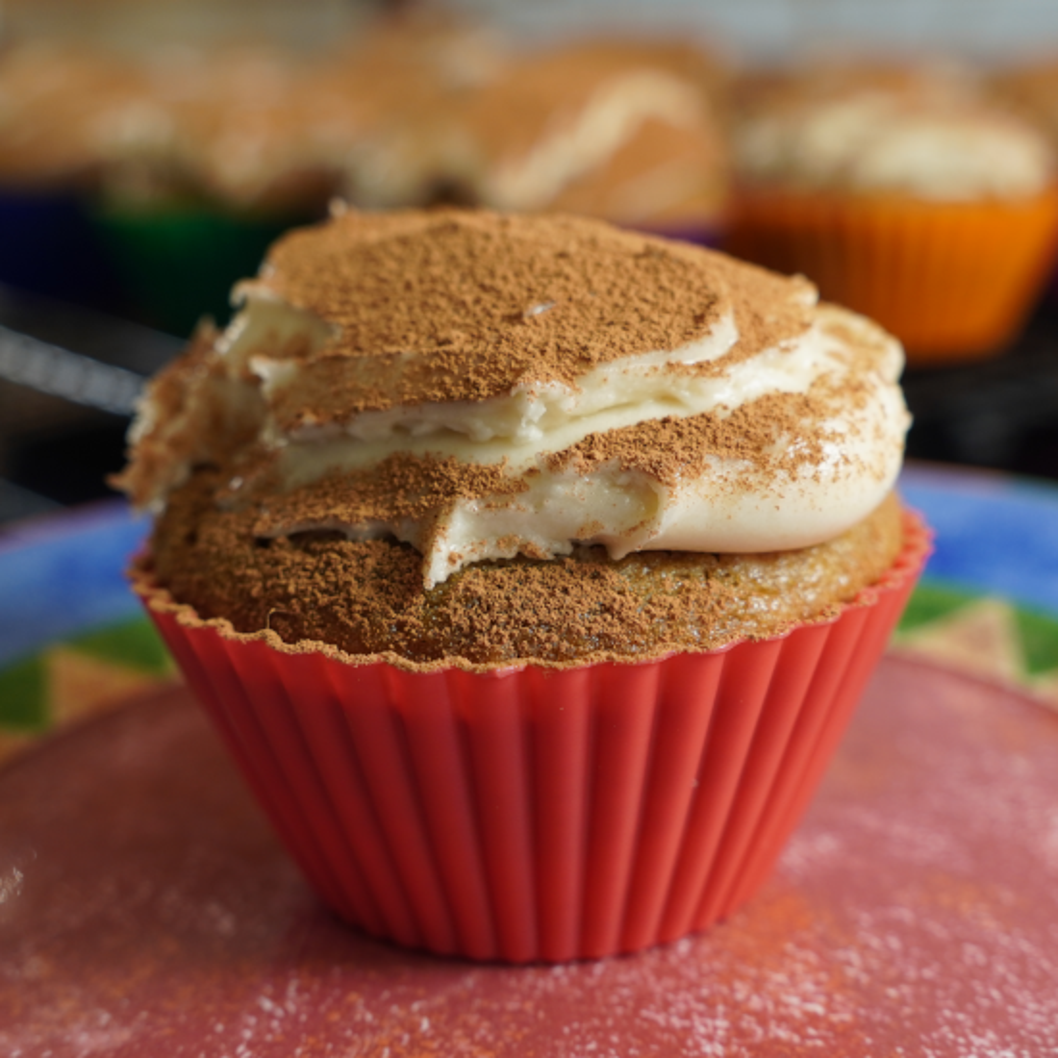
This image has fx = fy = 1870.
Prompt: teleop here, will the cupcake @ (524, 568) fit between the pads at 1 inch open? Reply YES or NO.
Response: NO

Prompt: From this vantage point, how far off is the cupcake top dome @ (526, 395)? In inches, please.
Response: 6.1

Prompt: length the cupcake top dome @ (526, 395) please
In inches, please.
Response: 2.5

